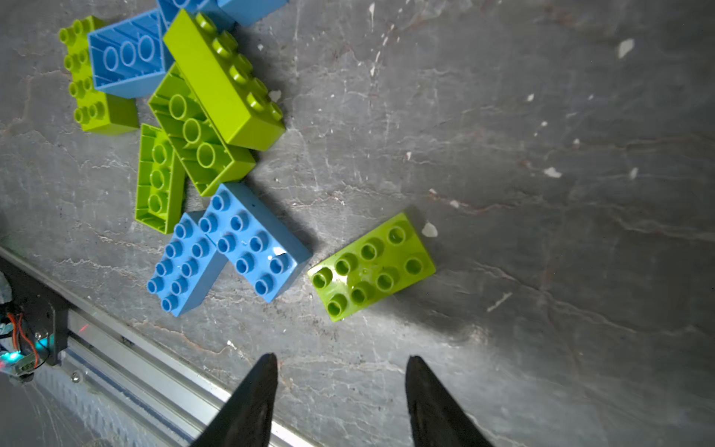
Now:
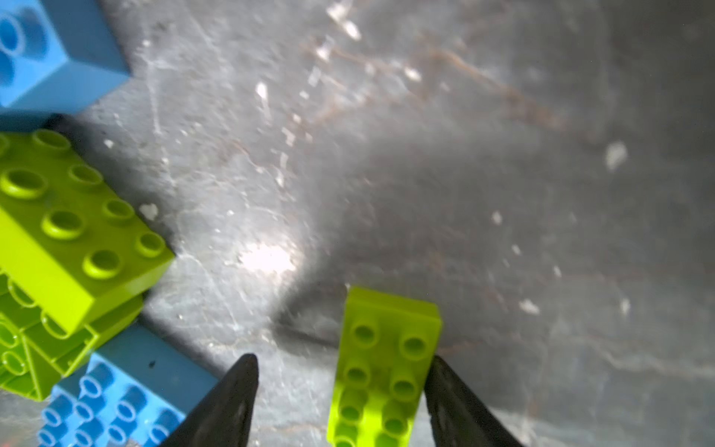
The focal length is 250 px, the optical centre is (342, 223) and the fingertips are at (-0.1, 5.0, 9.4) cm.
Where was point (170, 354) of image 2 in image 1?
[263, 207]
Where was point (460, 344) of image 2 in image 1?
[492, 206]
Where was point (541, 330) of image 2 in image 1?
[561, 194]
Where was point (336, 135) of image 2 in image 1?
[418, 38]
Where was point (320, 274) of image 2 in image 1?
[389, 144]
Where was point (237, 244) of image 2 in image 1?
[331, 120]
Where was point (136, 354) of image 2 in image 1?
[244, 197]
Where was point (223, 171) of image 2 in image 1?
[334, 65]
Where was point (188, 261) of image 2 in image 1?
[293, 134]
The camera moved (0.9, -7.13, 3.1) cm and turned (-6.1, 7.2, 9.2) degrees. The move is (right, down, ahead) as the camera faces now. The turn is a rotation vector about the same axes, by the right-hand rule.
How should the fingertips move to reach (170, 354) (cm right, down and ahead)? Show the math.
In image 1: (263, 207)
Lens distortion: small
With the camera's turn undone = (263, 207) rotated by (6.1, -7.2, -9.2) degrees = (222, 195)
Parallax in y = 195 - 354 = -159 px
Pixels from centre = 195 - 223 = -28 px
Depth = (focal length · move down - pixels from centre · move ahead) / parallax = (250 · (-7.13) - (-28) · 3.1) / (-159) = (-1782.5 - (-86.8)) / (-159) = -1695.7 / (-159) = 10.7 cm
Right of the camera ≈ -7.4 cm
Down from the camera ≈ 5.2 cm
Offset = (right, down, depth) - fingertips = (-7.4, 5.2, 10.7) - (-0.1, 5.0, 9.4) = (-7.3, 0.2, 1.3) cm
Between the fingers? no
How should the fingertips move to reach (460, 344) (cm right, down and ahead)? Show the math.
In image 1: (492, 206)
Lens distortion: small
With the camera's turn undone = (492, 206) rotated by (6.1, -7.2, -9.2) degrees = (448, 161)
Parallax in y = 161 - 344 = -183 px
Pixels from centre = 161 - 223 = -62 px
Depth = (focal length · move down - pixels from centre · move ahead) / parallax = (250 · (-7.13) - (-62) · 3.1) / (-183) = (-1782.5 - (-192.2)) / (-183) = -1590.3 / (-183) = 8.7 cm
Right of the camera ≈ 4.1 cm
Down from the camera ≈ 4.0 cm
Offset = (right, down, depth) - fingertips = (4.1, 4.0, 8.7) - (-0.1, 5.0, 9.4) = (4.2, -1.0, -0.7) cm
Between the fingers? maybe
